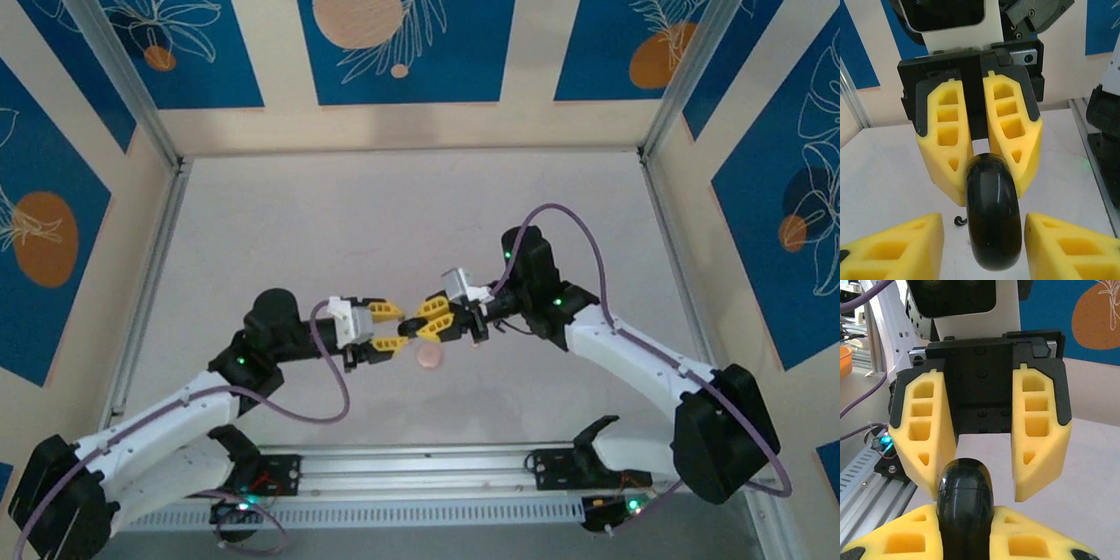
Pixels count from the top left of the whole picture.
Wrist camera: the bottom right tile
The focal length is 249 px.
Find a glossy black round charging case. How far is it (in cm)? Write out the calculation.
Pixel: (964, 501)
Edges: (938, 520), (992, 520)
Span in pixels = 992 - 938 = 54 px
Physical span ≈ 1.7 cm
Distance = focal length × physical span / span in pixels = 249 × 1.7 / 54 = 7.8 cm
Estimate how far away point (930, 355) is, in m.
0.149
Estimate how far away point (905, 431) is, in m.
0.117
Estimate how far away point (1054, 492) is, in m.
0.426
